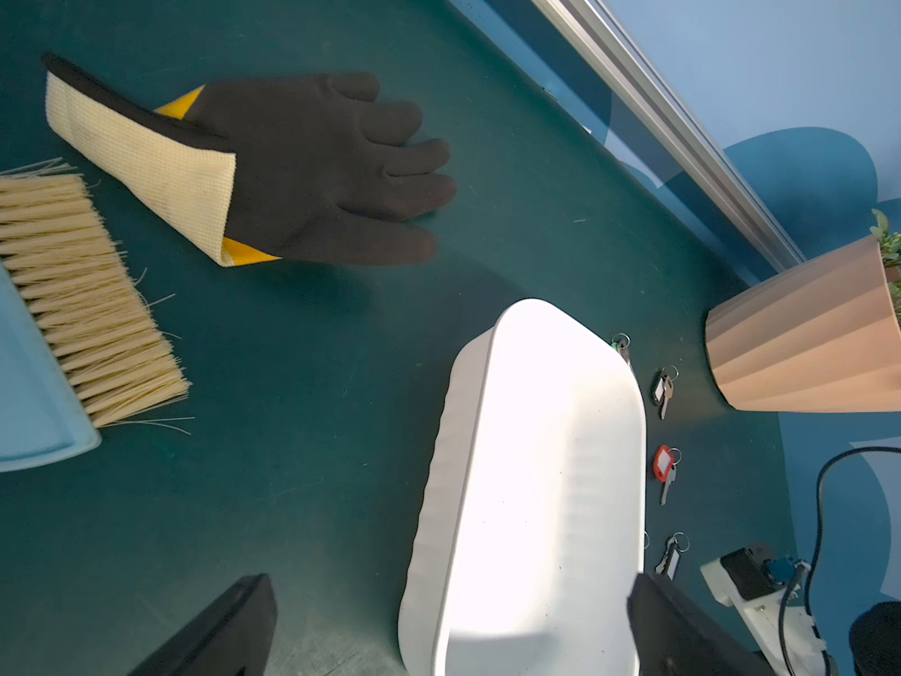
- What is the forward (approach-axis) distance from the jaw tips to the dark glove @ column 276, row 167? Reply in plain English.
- The remaining forward travel before the fingers are even with the dark glove @ column 276, row 167 is 17.1 cm.
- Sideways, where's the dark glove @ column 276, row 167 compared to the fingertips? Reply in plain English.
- The arm's lateral step to align the jaws with the dark glove @ column 276, row 167 is 9.8 cm to the left.
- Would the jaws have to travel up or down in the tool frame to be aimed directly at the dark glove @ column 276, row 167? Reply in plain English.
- In gripper coordinates, pointing straight at the dark glove @ column 276, row 167 requires the gripper to move up.
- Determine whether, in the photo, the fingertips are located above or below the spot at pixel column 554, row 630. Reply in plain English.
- The fingertips appear above the spot at pixel column 554, row 630 in the photo.
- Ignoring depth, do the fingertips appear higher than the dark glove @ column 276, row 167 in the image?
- No.
